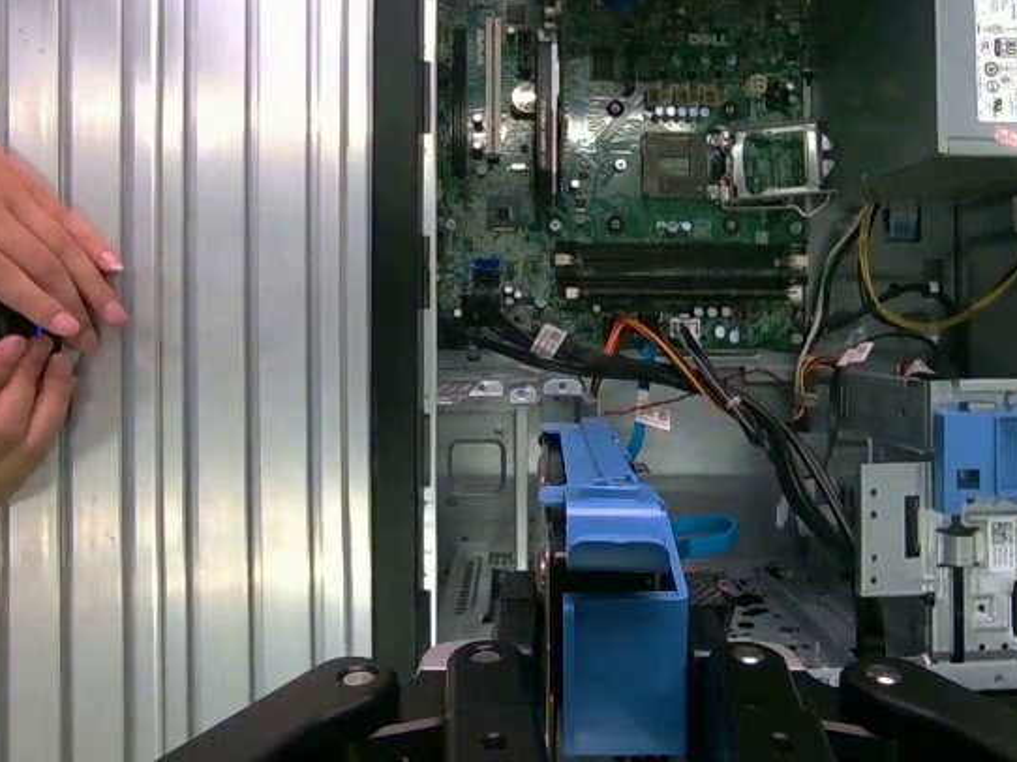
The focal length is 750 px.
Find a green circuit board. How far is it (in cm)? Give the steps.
Position in the image: (674, 72)
Edge pixels: (608, 319), (631, 14)
Span in the image = √((631 − 608)² + (319 − 14)²) = 306 px
Real span ≈ 20.1 cm
Distance from the camera = focal length × real span ÷ span in the image = 750 × 20.1 ÷ 306 = 49.3 cm
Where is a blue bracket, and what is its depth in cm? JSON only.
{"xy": [623, 639], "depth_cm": 12.4}
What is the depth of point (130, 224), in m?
0.485
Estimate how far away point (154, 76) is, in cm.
48.9
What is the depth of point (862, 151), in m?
0.425
